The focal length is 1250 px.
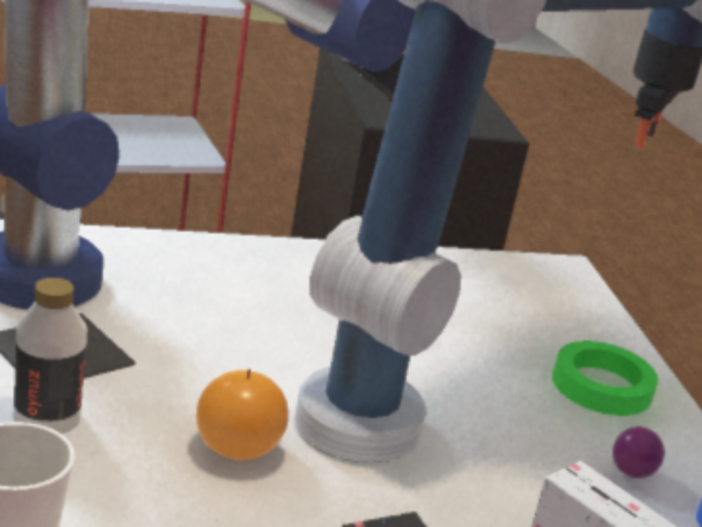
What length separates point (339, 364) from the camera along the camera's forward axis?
112.2cm

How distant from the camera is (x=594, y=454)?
3.928 ft

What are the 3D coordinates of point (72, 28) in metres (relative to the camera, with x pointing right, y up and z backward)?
(-0.252, 0.214, -1.174)

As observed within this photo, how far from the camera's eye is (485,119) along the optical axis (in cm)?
247.6

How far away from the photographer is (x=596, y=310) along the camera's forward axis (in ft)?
4.842

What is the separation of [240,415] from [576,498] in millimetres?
350

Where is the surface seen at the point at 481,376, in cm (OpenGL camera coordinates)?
(13.6, -11.7, -129.5)

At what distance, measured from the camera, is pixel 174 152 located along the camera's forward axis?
2.473 metres

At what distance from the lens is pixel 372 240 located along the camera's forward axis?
41.97 inches

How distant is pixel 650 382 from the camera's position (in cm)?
129.2

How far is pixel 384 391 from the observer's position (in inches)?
44.09

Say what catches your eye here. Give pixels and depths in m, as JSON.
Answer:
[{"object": "bottle", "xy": [49, 358], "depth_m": 1.056}, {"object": "ball", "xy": [638, 452], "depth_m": 1.143}]
